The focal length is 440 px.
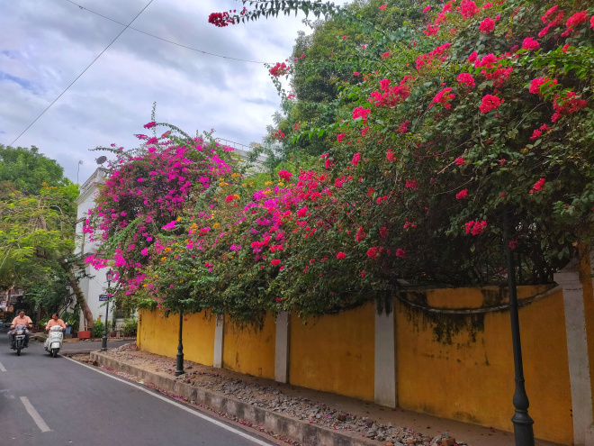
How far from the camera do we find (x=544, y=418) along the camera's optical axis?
5.48m

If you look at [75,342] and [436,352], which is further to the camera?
[75,342]

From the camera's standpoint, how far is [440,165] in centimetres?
449

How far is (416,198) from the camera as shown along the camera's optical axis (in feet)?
16.6

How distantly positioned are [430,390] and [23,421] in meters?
6.44

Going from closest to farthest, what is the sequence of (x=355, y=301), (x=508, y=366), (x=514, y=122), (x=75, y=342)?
(x=514, y=122) < (x=508, y=366) < (x=355, y=301) < (x=75, y=342)

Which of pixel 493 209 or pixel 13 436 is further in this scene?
pixel 13 436

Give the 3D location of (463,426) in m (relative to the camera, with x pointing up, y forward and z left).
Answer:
(-2.83, 6.17, -2.31)

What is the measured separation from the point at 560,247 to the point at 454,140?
2081mm

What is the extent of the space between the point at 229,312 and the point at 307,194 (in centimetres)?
417

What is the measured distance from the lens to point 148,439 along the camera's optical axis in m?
6.23

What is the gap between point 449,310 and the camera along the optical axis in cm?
680

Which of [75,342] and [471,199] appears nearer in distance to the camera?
[471,199]

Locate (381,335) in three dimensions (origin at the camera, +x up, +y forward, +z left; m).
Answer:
(-1.98, 7.79, -1.48)

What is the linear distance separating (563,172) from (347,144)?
9.35 ft

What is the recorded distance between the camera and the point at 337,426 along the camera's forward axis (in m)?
6.36

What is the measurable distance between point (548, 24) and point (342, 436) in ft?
17.5

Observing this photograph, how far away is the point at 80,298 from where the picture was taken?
24.6 metres

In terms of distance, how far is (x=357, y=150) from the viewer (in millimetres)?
5930

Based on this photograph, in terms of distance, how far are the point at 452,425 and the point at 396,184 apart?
3.74 metres

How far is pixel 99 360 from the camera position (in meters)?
15.6

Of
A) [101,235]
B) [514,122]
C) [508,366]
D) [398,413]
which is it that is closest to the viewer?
[514,122]

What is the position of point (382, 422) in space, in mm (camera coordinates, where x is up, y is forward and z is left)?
(-2927, 6520, -1252)
